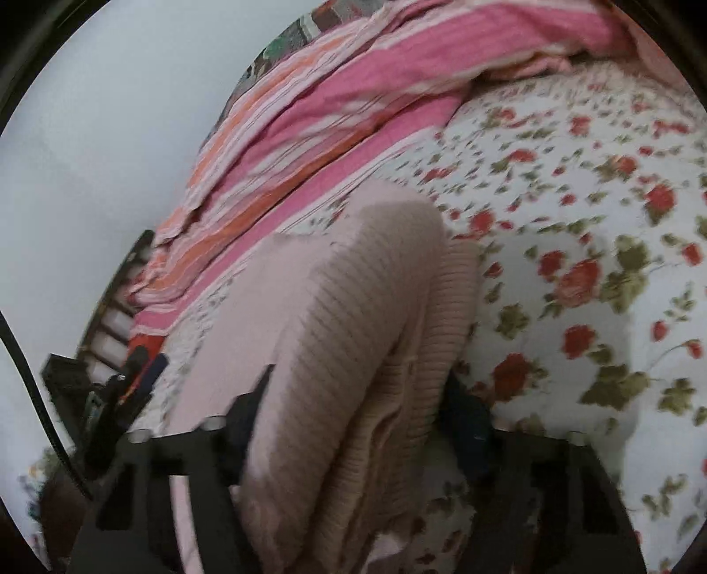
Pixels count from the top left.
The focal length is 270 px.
Query: From this vantage point, how far off is point column 428, row 405?
Result: 8.6 cm
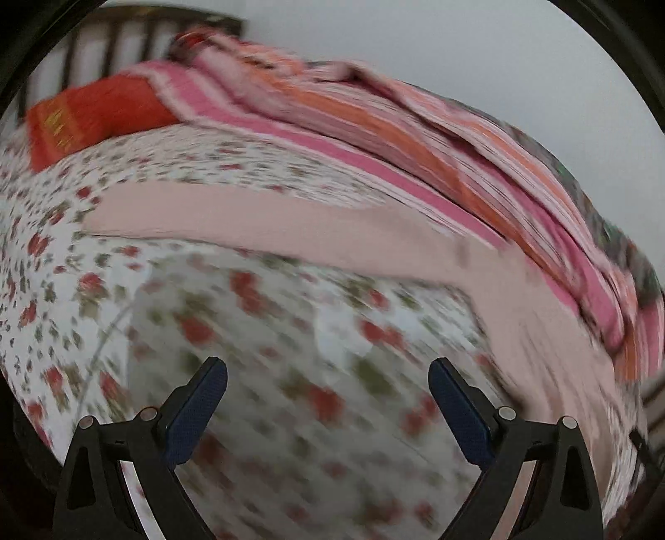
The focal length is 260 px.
Query: From this vantage point, how far off is point column 326, row 434?
Result: 11.4 cm
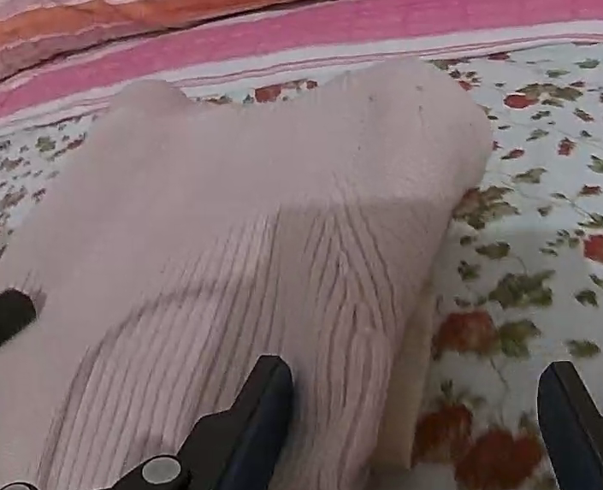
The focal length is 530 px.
Query: From this vantage point, how far off is point column 198, row 261?
Result: 16.7 cm
